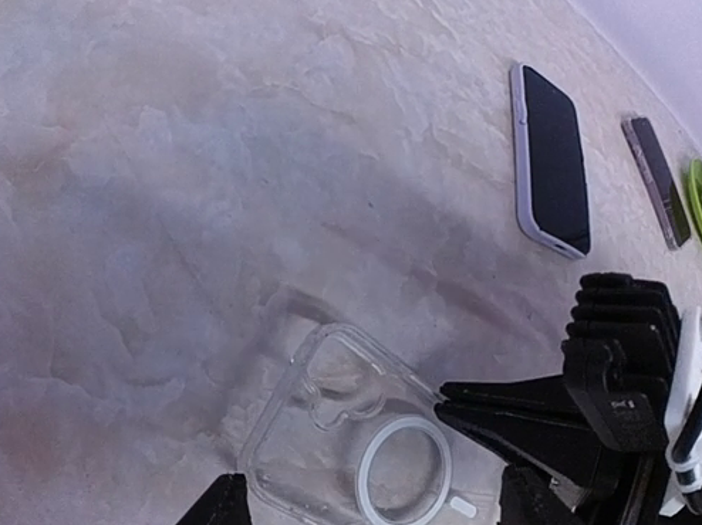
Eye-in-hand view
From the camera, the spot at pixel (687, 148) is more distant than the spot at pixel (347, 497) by 38.9 centimeters.
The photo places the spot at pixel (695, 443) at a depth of 9.8 centimeters.
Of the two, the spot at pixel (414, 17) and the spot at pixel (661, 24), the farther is the spot at pixel (661, 24).
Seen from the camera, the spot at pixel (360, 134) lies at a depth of 25.9 centimeters.
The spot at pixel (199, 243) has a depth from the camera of 19.8 centimeters.
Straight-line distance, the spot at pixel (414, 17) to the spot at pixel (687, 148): 51.6 centimeters.
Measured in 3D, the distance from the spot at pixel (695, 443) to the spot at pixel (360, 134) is 21.2 centimeters.
